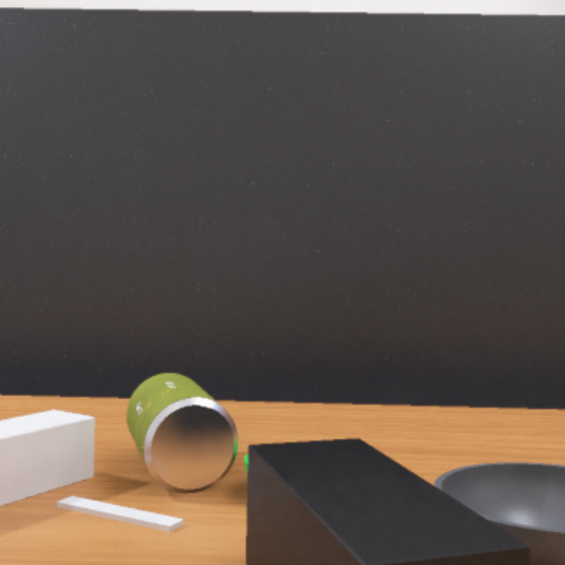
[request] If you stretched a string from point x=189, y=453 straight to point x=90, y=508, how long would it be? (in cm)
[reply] 7.4 centimetres
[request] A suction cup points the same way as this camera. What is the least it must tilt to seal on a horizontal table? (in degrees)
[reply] 88 degrees
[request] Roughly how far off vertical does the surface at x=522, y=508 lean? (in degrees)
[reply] 48 degrees
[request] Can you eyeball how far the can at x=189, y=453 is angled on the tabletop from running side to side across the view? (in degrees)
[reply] 73 degrees
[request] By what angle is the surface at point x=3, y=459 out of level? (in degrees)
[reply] 90 degrees
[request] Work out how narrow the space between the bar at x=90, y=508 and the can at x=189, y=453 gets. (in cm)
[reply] 3.5 centimetres
